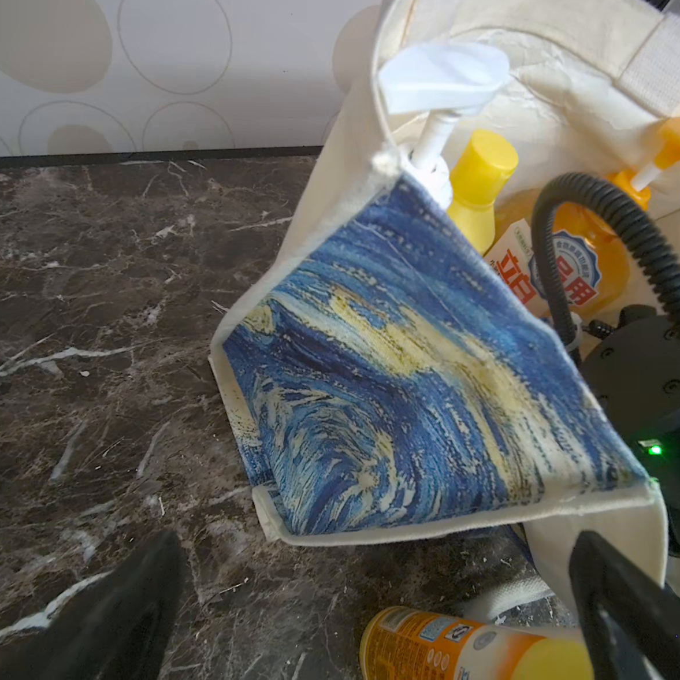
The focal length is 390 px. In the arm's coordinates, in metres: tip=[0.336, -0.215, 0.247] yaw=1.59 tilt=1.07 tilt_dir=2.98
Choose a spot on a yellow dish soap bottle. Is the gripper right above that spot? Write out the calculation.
Yellow dish soap bottle: pixel (486, 166)
Going straight down, the gripper lands at: (278, 582)
Offset right in the picture: about 0.055 m
Offset up in the picture: about 0.156 m
Picture right, in the arm's axes = (cos(yaw), sin(yaw)) = (cos(1.59), sin(1.59)) = (-0.019, 1.000)
Picture up, in the arm's axes = (-sin(yaw), cos(yaw)) = (-1.000, -0.019)
Move = offset right * picture right + offset up * picture up = 0.055 * (-0.019, 1.000) + 0.156 * (-1.000, -0.019) = (-0.157, 0.052) m
Goal = tip + move = (0.336, -0.215) + (-0.157, 0.052) = (0.179, -0.163) m
Distance to move = sqrt((-0.157)^2 + 0.052^2) = 0.165 m
Lined up (within 0.02 m)? 0.165 >= 0.02, so no
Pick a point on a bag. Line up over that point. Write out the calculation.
Bag: pixel (417, 418)
Going straight down, the gripper lands at: (278, 582)
Offset right in the picture: about 0.031 m
Offset up in the picture: about 0.050 m
Picture right, in the arm's axes = (cos(yaw), sin(yaw)) = (cos(1.59), sin(1.59)) = (-0.019, 1.000)
Picture up, in the arm's axes = (-sin(yaw), cos(yaw)) = (-1.000, -0.019)
Move = offset right * picture right + offset up * picture up = 0.031 * (-0.019, 1.000) + 0.050 * (-1.000, -0.019) = (-0.051, 0.030) m
Goal = tip + move = (0.336, -0.215) + (-0.051, 0.030) = (0.285, -0.185) m
Distance to move = sqrt((-0.051)^2 + 0.030^2) = 0.059 m
Already lined up (within 0.02 m)? 0.059 >= 0.02, so no
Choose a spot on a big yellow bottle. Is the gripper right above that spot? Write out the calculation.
Big yellow bottle: pixel (594, 259)
Going straight down, the gripper lands at: (278, 582)
Offset right in the picture: about 0.160 m
Offset up in the picture: about 0.163 m
Picture right, in the arm's axes = (cos(yaw), sin(yaw)) = (cos(1.59), sin(1.59)) = (-0.019, 1.000)
Picture up, in the arm's axes = (-sin(yaw), cos(yaw)) = (-1.000, -0.019)
Move = offset right * picture right + offset up * picture up = 0.160 * (-0.019, 1.000) + 0.163 * (-1.000, -0.019) = (-0.166, 0.157) m
Goal = tip + move = (0.336, -0.215) + (-0.166, 0.157) = (0.170, -0.058) m
Distance to move = sqrt((-0.166)^2 + 0.157^2) = 0.228 m
Lined up (within 0.02 m)? 0.228 >= 0.02, so no
